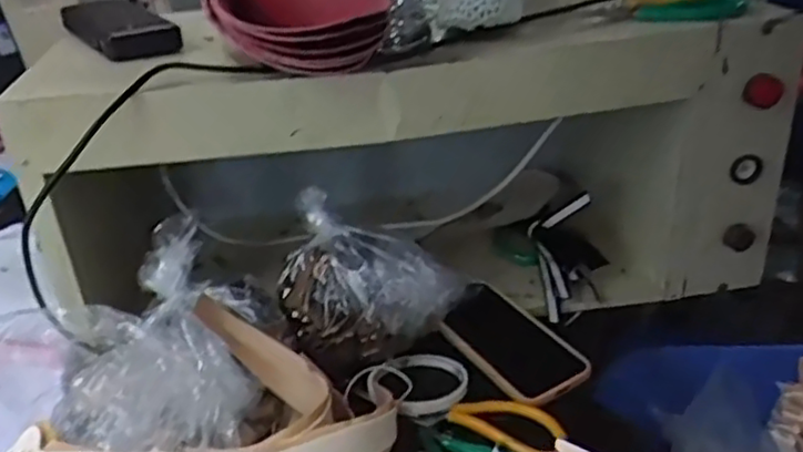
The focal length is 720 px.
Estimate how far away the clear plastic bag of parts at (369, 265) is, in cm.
65.0
